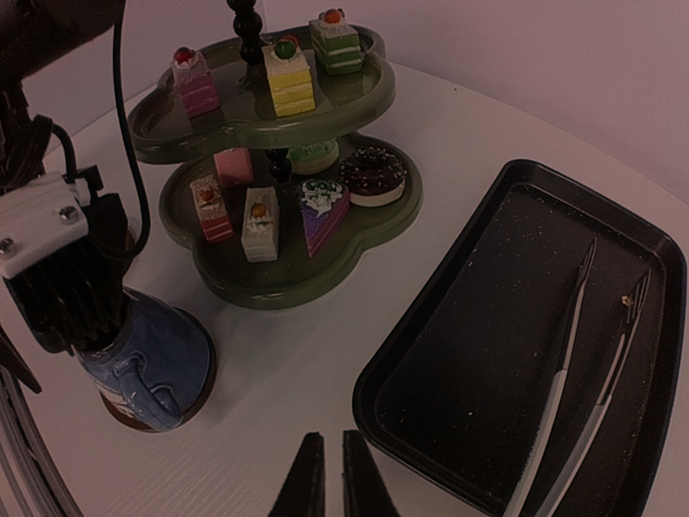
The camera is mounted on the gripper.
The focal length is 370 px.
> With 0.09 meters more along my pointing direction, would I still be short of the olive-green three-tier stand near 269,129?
yes
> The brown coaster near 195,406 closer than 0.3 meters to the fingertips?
yes
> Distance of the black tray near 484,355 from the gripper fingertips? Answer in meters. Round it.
0.21
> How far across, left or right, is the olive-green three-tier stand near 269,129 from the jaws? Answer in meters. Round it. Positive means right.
-0.04
